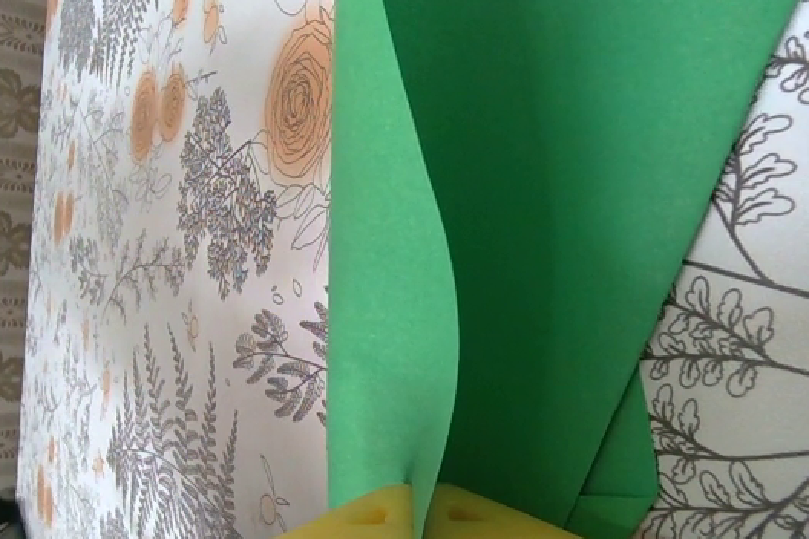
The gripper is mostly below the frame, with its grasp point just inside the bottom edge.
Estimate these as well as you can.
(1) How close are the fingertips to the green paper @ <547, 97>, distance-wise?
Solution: About 6.5 centimeters from the green paper @ <547, 97>.
